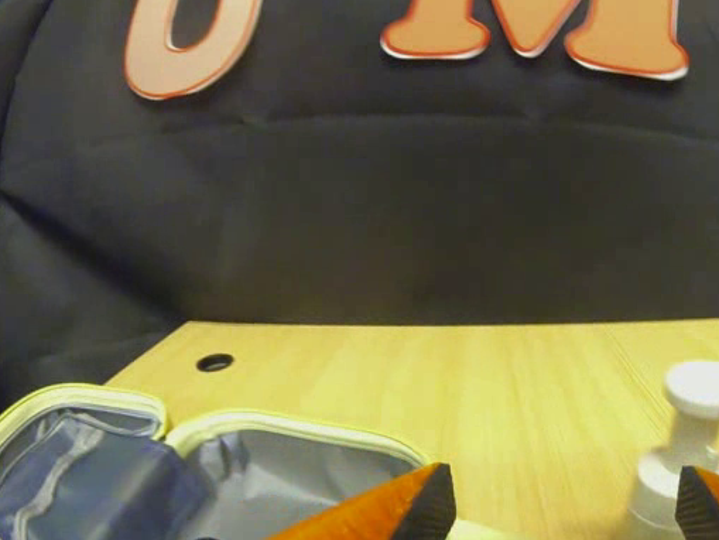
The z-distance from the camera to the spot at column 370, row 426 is 0.422 m.
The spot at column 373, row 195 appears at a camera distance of 0.583 m.
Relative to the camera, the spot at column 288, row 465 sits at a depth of 0.333 m.
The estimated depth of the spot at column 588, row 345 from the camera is 0.516 m.
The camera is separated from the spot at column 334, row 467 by 0.317 m.
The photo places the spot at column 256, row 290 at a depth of 0.699 m.
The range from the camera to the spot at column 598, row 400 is 0.390 m.
